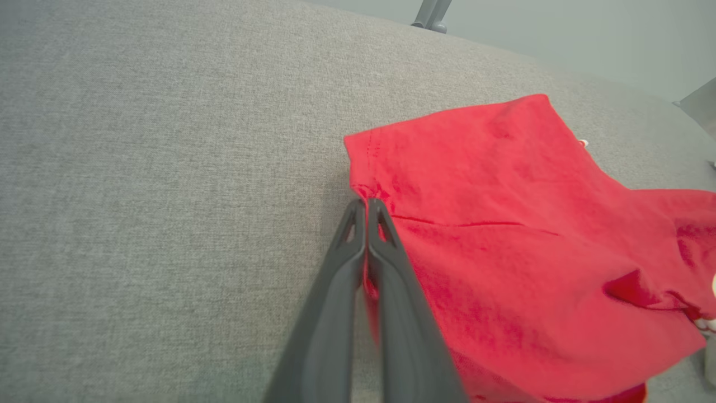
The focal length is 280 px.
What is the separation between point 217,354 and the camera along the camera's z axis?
11.7 cm

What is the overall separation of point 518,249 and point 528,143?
0.092 meters

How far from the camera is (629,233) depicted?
7.61 inches

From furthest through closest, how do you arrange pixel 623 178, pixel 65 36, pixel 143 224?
pixel 623 178, pixel 65 36, pixel 143 224

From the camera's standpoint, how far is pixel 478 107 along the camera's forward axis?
0.658 ft

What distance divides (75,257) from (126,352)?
51mm

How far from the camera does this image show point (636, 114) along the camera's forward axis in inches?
14.45

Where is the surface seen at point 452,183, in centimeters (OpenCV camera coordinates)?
(5.7, -0.5, 16.6)

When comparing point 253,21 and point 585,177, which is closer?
point 585,177

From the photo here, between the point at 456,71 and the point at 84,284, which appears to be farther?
the point at 456,71

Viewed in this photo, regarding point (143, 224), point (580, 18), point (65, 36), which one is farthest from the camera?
point (580, 18)

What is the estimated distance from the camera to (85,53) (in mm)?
177

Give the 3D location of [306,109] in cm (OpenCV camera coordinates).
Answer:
(-3.8, -5.9, 19.5)

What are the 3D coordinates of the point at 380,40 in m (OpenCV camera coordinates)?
(0.022, -0.154, 0.275)

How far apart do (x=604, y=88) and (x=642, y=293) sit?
0.363 meters

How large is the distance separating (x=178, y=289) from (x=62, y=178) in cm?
8.8

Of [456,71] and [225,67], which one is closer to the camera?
[225,67]

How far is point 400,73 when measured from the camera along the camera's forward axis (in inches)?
9.75

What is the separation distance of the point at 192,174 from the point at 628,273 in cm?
26.1

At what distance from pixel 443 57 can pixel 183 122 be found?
10.01 inches

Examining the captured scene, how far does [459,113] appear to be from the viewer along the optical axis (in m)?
0.192

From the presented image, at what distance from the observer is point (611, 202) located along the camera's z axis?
0.202m

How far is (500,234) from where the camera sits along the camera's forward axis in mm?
151
